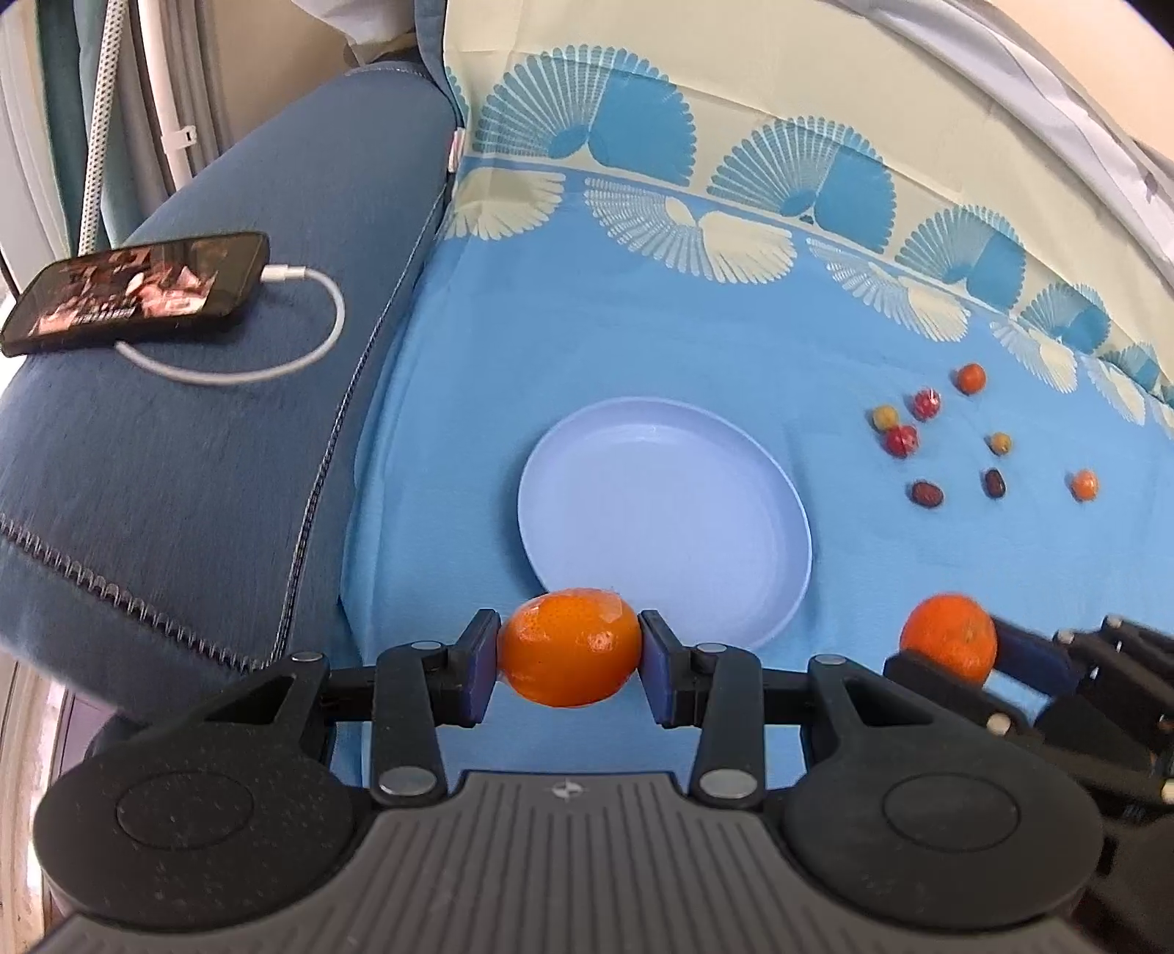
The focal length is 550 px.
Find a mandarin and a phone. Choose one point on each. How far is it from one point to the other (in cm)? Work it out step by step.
Mandarin: pixel (569, 647), depth ≈ 12.6 cm
Phone: pixel (161, 289), depth ≈ 19.4 cm
Gap in the image plane ≈ 23.8 cm
Depth gap = 19.4 - 12.6 = 6.8 cm
Total distance = sqrt(gap in the image plane^2 + depth gap^2) = sqrt(23.8^2 + 6.8^2) = 24.8 cm
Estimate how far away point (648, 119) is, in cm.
52.2
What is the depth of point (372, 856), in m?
0.04
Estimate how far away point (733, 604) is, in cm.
32.6
